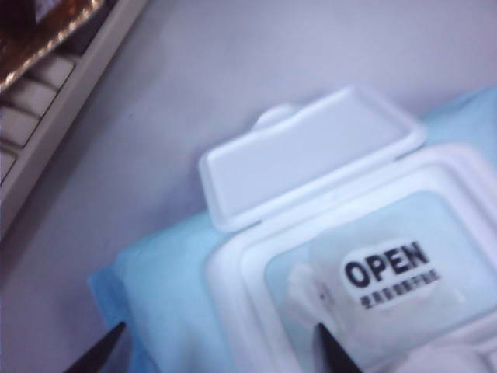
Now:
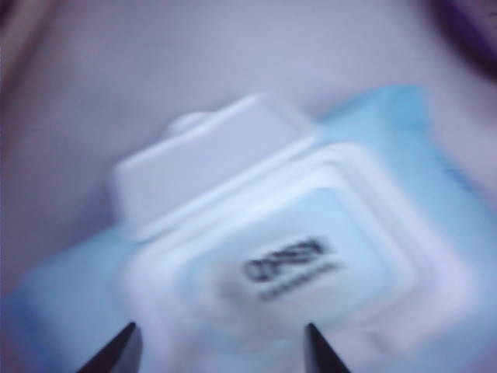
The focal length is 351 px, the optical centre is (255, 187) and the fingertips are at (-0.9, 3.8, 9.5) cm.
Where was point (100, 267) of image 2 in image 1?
[186, 254]
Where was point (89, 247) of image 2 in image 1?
[176, 233]
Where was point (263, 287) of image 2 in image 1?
[363, 291]
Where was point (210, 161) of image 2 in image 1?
[303, 154]
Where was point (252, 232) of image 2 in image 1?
[349, 233]
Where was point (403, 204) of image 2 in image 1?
out of view
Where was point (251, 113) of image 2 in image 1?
[345, 107]
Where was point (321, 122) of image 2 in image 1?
[424, 120]
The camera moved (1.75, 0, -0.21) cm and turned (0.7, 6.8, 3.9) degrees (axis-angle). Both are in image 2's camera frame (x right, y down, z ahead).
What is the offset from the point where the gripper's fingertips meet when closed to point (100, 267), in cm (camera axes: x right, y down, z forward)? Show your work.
In image 1: (186, 254)
Lens distortion: small
Without the rotation = (186, 254) rotated by (-0.7, -6.8, -3.9) degrees = (146, 267)
Parallax in x = 146 - 100 = 46 px
Pixels from centre = 146 - 255 = -109 px
Depth = (focal length * move right - pixels from centre * move ahead) / parallax = (351 * 1.75 - (-109) * (-0.21)) / 46 = (614.25 - 22.89) / 46 = 591.36 / 46 = 12.9 cm
Right of the camera = (x - centre x) * depth / focal length = (100 - 255) * 12.9 / 351 = -5.7 cm
Down from the camera = (y - centre y) * depth / focal length = (267 - 187) * 12.9 / 351 = 2.9 cm
Offset = (right, down, depth) - fingertips = (-5.7, 2.9, 12.9) - (-0.9, 3.8, 9.5) = (-4.8, -0.9, 3.4) cm
Between the fingers? no
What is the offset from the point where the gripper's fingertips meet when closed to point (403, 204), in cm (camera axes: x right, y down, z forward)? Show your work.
In image 1: out of view, so can't triangulate
Depth by eye ~ 14.0 cm
Right of the camera = (x - centre x) * depth / focal length = (403 - 255) * 14.0 / 351 = 5.9 cm
Down from the camera = (y - centre y) * depth / focal length = (204 - 187) * 14.0 / 351 = 0.7 cm
Offset = (right, down, depth) - fingertips = (5.9, 0.7, 14.0) - (-0.9, 3.8, 9.5) = (6.8, -3.1, 4.5) cm
Between the fingers? no
